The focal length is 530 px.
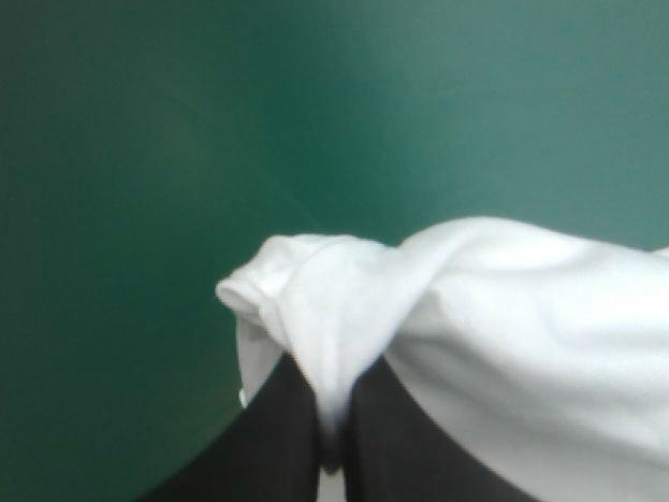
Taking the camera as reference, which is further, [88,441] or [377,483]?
[88,441]

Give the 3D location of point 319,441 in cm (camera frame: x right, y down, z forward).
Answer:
(-0.3, 3.3, 9.3)

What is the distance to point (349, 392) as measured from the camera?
9.1cm

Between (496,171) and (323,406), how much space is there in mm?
128

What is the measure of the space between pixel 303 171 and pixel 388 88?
47 mm

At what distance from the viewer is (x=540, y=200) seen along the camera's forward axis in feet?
0.614

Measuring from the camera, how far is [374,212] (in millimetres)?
203

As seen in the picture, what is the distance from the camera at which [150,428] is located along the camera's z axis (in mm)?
223

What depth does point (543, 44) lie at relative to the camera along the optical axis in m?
0.190

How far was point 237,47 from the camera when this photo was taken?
8.83 inches

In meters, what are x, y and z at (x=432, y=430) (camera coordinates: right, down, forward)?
(0.014, 0.026, 0.079)

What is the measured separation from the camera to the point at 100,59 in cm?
24.3

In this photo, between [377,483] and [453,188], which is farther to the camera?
[453,188]

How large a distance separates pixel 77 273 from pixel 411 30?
0.579 feet

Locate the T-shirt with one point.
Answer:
[507,328]

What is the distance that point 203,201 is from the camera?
224 millimetres

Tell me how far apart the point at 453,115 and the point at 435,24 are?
0.122 ft

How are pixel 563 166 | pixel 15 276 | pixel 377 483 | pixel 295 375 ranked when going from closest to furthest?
pixel 377 483
pixel 295 375
pixel 563 166
pixel 15 276
